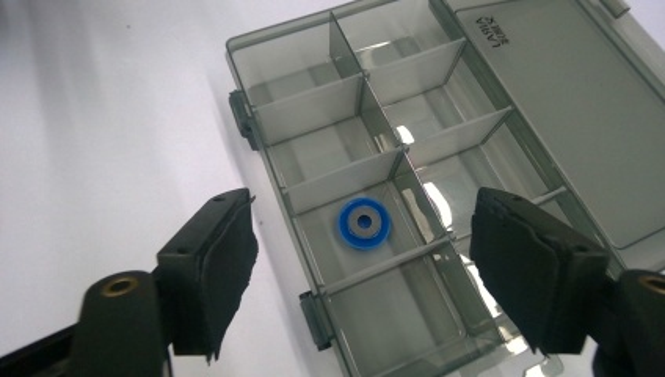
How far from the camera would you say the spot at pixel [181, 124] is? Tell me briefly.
Seen from the camera, the spot at pixel [181, 124] lies at a depth of 22.1 cm.
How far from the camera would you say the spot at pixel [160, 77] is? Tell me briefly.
Seen from the camera, the spot at pixel [160, 77] lies at a depth of 23.4 cm.
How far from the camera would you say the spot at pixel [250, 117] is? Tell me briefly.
Seen from the camera, the spot at pixel [250, 117] lies at a depth of 17.6 cm.
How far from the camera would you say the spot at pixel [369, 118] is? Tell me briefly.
Seen from the camera, the spot at pixel [369, 118] lies at a depth of 20.2 cm.
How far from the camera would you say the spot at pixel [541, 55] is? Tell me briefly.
Seen from the camera, the spot at pixel [541, 55] lies at a depth of 22.6 cm.
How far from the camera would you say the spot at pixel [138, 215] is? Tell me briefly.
Seen from the camera, the spot at pixel [138, 215] lies at a depth of 20.0 cm.
